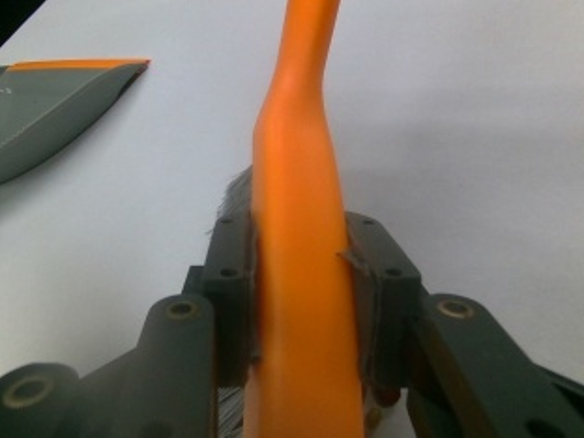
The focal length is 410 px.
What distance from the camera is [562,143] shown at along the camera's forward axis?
0.492 feet

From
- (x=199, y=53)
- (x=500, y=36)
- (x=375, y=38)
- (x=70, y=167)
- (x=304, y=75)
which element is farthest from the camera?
(x=199, y=53)

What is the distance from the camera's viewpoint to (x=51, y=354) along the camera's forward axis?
0.17 meters

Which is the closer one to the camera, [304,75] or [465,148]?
[304,75]

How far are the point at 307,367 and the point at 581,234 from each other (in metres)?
0.10

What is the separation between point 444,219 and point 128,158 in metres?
0.17

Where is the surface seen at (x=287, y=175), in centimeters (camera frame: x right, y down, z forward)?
(-0.1, -1.0, 9.0)

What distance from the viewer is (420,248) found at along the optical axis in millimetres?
144

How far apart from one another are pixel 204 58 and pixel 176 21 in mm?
70

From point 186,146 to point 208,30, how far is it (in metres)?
0.11

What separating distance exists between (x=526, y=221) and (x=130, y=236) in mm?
164

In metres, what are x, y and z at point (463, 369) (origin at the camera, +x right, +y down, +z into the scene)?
(0.023, 0.020, 0.056)

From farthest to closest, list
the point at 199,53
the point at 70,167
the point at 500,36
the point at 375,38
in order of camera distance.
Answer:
the point at 199,53 → the point at 70,167 → the point at 375,38 → the point at 500,36

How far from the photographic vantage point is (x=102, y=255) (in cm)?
19.0

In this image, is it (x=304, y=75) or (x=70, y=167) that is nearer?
(x=304, y=75)

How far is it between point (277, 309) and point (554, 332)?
3.39 inches

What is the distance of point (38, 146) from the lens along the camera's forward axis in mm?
241

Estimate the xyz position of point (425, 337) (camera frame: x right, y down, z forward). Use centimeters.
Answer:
(2.2, 1.9, 6.8)

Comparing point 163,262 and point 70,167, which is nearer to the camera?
point 163,262

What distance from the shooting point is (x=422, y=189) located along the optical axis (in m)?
0.16

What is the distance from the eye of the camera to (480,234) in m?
0.14

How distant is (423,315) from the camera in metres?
0.07

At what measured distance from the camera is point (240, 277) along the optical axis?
0.07 m
